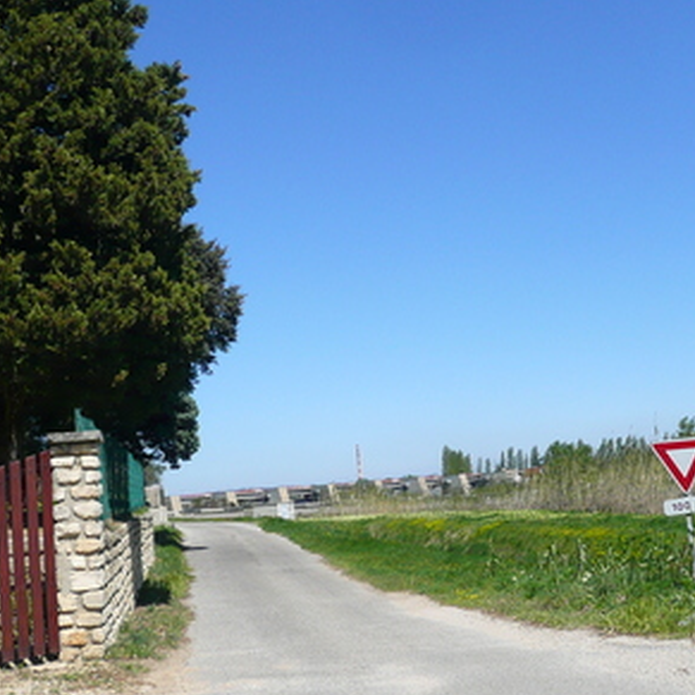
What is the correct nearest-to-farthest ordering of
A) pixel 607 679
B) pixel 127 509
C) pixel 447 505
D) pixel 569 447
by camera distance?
1. pixel 607 679
2. pixel 127 509
3. pixel 569 447
4. pixel 447 505

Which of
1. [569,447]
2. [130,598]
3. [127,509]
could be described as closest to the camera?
[130,598]

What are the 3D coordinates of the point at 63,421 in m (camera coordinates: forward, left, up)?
(21.06, 5.41, -1.42)

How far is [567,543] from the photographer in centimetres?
1835

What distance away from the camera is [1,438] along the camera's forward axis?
64.3 feet

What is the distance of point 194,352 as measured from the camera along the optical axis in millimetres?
23615

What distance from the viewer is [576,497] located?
34.0m

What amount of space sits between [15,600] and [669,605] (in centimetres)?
660

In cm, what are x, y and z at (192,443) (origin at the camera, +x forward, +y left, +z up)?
(3621, 512, -319)

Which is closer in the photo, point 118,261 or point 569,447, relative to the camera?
point 118,261

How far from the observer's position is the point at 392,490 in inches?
2216

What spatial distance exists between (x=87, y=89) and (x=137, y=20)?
127 inches

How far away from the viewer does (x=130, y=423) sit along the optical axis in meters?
25.6

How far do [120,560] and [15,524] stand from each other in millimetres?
2854

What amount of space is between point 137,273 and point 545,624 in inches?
390

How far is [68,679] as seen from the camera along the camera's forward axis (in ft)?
29.6

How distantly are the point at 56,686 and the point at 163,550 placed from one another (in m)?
20.4

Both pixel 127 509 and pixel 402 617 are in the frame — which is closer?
pixel 402 617

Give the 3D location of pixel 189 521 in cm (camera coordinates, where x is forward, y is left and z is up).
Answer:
(6432, 925, -1033)

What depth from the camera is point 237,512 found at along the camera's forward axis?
76271mm

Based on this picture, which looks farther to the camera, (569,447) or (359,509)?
(359,509)

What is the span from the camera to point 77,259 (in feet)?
59.2

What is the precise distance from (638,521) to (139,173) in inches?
490
